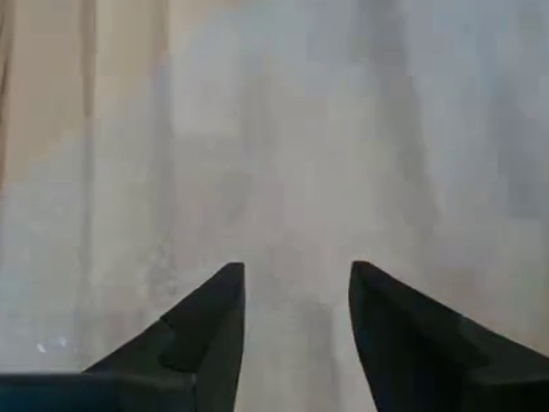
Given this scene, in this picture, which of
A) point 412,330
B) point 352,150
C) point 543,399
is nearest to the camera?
point 543,399

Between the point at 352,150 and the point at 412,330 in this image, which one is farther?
the point at 352,150

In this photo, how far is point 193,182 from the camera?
0.827ft

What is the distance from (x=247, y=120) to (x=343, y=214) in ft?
0.281

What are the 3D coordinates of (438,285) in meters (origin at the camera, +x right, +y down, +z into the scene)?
(0.107, 0.052, 0.285)

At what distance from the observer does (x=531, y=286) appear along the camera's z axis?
0.308 metres

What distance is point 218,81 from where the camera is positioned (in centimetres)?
27.6

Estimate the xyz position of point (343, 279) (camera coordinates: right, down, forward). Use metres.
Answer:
(0.042, 0.045, 0.265)

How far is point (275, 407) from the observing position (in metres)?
0.231

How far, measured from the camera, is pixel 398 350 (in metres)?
0.078

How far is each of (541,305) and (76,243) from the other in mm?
308

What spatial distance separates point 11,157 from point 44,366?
0.110 meters

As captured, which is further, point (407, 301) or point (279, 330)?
point (279, 330)

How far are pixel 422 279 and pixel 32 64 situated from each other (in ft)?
0.887

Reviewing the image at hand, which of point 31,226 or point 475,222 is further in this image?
point 475,222

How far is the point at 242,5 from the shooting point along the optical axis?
0.979ft

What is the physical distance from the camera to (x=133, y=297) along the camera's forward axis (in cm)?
22.4

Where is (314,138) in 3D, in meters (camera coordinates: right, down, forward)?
(0.026, -0.044, 0.286)

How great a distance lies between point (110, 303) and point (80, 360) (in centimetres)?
3.1

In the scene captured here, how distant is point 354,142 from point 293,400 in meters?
0.167

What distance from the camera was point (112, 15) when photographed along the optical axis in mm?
265

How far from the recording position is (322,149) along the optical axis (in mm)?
286

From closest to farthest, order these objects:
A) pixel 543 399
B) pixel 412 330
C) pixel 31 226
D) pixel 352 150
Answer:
pixel 543 399, pixel 412 330, pixel 31 226, pixel 352 150
